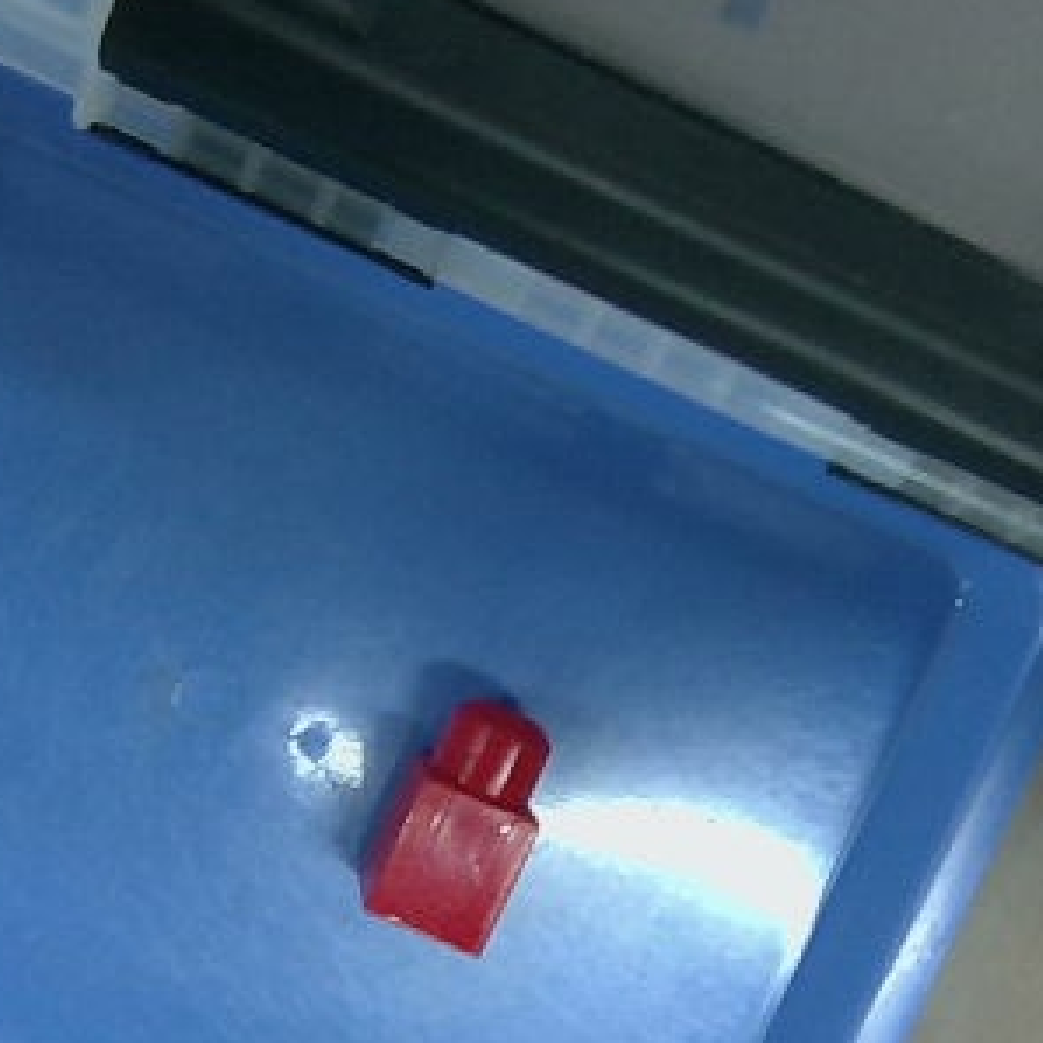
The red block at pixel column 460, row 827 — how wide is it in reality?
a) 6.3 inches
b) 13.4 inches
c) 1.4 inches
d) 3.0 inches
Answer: c
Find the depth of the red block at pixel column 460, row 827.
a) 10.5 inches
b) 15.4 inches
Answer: b
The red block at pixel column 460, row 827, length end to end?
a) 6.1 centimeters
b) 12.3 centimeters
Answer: a
